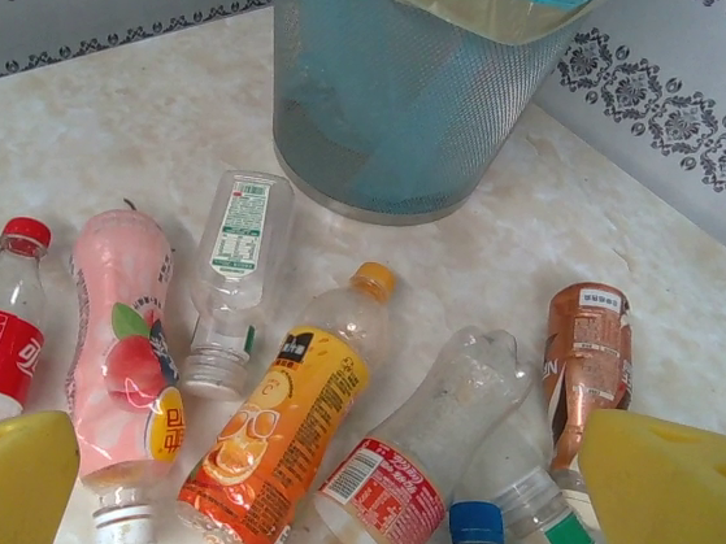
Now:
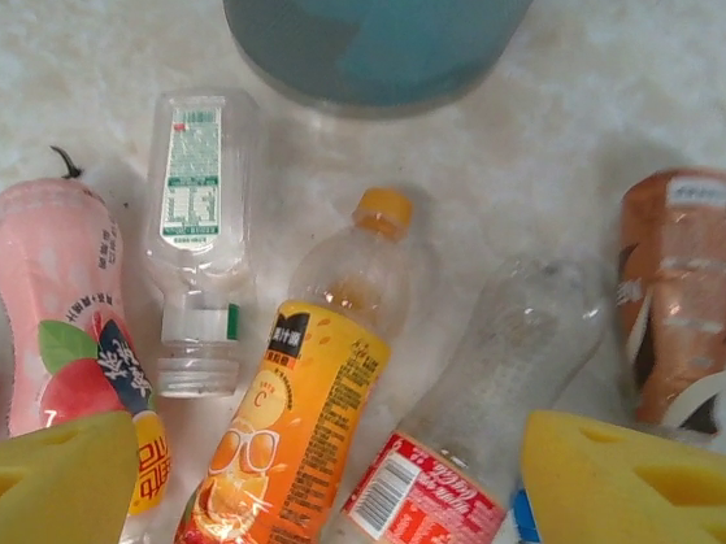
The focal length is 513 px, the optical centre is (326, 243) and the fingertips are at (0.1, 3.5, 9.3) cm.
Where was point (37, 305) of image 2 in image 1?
[114, 291]
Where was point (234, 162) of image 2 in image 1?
[272, 225]
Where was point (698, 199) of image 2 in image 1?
[600, 303]
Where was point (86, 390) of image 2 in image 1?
[139, 356]
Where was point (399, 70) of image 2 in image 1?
[396, 188]
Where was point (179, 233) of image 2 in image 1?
[225, 264]
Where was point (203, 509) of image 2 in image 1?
[212, 462]
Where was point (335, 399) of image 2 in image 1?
[324, 398]
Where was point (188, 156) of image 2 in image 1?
[241, 214]
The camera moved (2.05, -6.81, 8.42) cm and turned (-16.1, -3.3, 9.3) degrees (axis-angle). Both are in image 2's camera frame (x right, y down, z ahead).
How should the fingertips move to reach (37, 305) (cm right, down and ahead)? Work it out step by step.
Same point in image 1: (114, 291)
Lens distortion: small
Corrected for the turn = (114, 291) rotated by (16.1, 3.3, -9.3) degrees = (146, 178)
Parallax in y = 178 − 305 = -127 px
Pixels from centre = 178 − 243 = -65 px
Depth = (focal length × move down − pixels from centre × move ahead) / parallax = (513 × (-6.81) − (-65) × 8.42) / (-127) = (-3493.53 − (-547.3)) / (-127) = -2946.23 / (-127) = 23.2 cm
Right of the camera ≈ -13.3 cm
Down from the camera ≈ 2.9 cm
Offset = (right, down, depth) − fingertips = (-13.3, 2.9, 23.2) − (0.1, 3.5, 9.3) = (-13.4, -0.6, 13.9) cm
If I closed now, would that point be between the fingertips? no
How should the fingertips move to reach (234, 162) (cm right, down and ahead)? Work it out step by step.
Same point in image 1: (272, 225)
Lens distortion: small
Corrected for the turn = (272, 225) rotated by (16.1, 3.3, -9.3) degrees = (286, 83)
Parallax in y = 83 − 162 = -79 px
Pixels from centre = 83 − 243 = -160 px
Depth = (focal length × move down − pixels from centre × move ahead) / parallax = (513 × (-6.81) − (-160) × 8.42) / (-79) = (-3493.53 − (-1347.2)) / (-79) = -2146.33 / (-79) = 27.2 cm
Right of the camera = (x − centre x) × depth / focal length = (234 − 326) × 27.2 / 513 = -4.9 cm
Down from the camera = (y − centre y) × depth / focal length = (162 − 243) × 27.2 / 513 = -4.3 cm
Offset = (right, down, depth) − fingertips = (-4.9, -4.3, 27.2) − (0.1, 3.5, 9.3) = (-5.0, -7.8, 17.9) cm
If I closed now, would that point be between the fingertips? no
